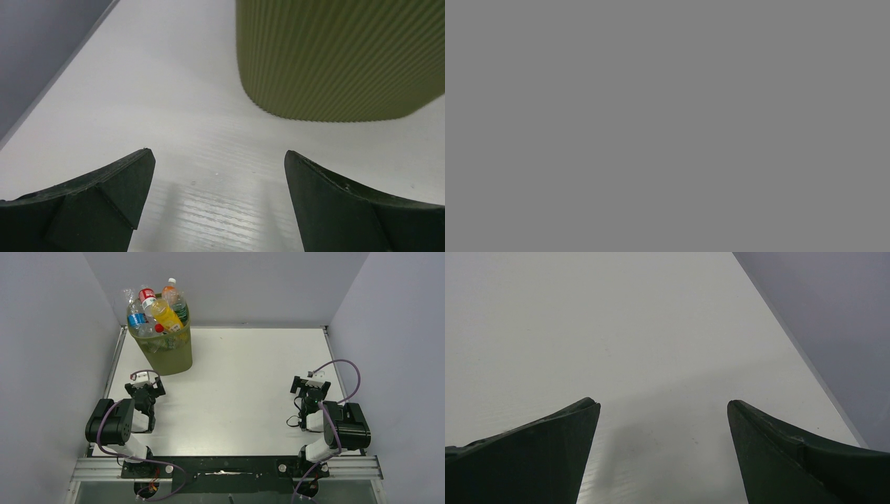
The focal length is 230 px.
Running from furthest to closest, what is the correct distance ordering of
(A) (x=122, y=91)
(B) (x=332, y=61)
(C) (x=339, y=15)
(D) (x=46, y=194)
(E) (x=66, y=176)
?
(A) (x=122, y=91), (E) (x=66, y=176), (B) (x=332, y=61), (C) (x=339, y=15), (D) (x=46, y=194)

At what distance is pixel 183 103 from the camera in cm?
23.3

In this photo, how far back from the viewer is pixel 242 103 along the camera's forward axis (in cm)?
23.4

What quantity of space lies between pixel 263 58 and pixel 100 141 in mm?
165

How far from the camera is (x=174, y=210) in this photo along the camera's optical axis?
18.3 centimetres

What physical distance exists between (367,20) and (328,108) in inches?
3.48

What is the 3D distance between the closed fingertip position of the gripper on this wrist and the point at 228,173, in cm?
5.4

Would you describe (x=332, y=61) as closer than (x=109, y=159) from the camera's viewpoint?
Yes

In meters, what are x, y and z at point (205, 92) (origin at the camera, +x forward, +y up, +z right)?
(0.240, 0.038, -0.021)

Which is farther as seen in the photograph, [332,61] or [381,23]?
[332,61]

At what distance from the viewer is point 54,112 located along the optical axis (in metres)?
0.23

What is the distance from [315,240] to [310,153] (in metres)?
0.12

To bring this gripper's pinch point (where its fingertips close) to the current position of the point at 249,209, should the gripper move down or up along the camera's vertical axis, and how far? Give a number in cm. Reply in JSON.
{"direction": "down", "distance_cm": 4.9}

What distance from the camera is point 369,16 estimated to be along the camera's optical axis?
0.12m

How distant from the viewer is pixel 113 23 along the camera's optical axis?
0.958 ft

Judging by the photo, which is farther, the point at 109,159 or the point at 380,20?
the point at 109,159

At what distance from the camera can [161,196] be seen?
18.8cm

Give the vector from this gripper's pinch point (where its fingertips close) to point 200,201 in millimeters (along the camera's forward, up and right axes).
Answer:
(37, -43, -15)

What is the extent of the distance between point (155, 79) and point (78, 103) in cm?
8.1

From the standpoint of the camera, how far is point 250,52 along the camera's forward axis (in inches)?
7.16

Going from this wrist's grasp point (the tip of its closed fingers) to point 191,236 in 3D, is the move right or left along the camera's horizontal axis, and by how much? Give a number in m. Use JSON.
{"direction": "left", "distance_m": 0.022}

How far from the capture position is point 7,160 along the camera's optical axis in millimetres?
203

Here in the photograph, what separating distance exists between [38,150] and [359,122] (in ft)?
1.00

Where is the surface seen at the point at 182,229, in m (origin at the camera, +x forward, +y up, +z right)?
(0.177, -0.078, -0.034)

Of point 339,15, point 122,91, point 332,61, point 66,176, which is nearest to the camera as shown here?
point 339,15

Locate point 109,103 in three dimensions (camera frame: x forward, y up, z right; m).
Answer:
(0.232, 0.026, -0.119)

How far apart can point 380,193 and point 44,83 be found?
0.33 meters
